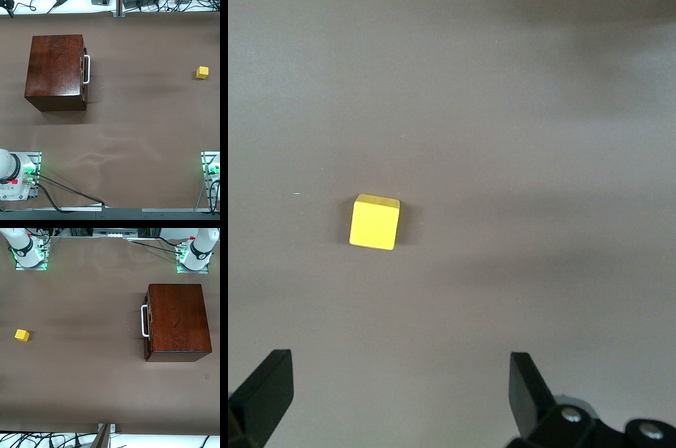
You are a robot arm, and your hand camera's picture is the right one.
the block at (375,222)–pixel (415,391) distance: 27 cm
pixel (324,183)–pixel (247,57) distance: 15 cm
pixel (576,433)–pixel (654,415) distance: 61 cm
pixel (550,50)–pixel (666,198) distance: 24 cm
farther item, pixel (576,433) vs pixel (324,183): pixel (324,183)
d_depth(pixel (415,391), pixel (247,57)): 13 cm
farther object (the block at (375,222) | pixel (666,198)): pixel (666,198)
